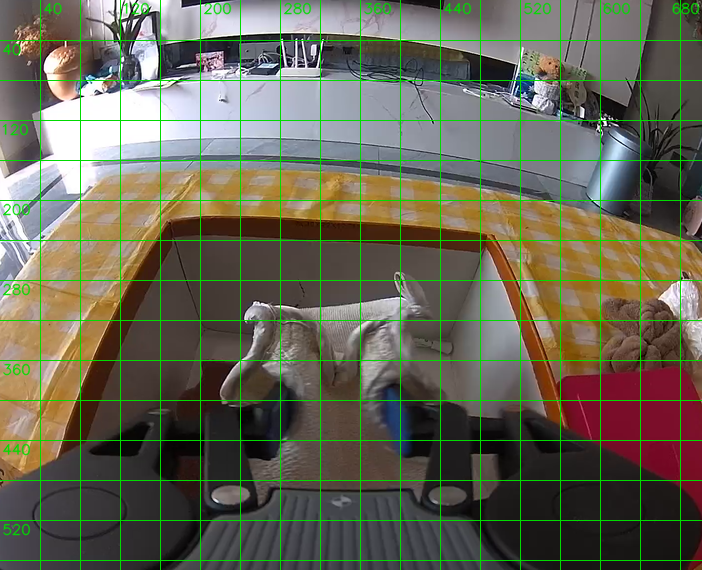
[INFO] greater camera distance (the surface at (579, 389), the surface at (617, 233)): The surface at (617, 233)
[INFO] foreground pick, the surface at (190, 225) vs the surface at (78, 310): The surface at (190, 225)
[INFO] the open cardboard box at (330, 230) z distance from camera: 8.8 inches
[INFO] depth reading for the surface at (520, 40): 53.9 inches
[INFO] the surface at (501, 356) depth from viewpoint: 7.8 inches
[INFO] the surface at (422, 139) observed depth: 61.5 inches
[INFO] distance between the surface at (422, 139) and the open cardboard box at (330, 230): 59.6 inches
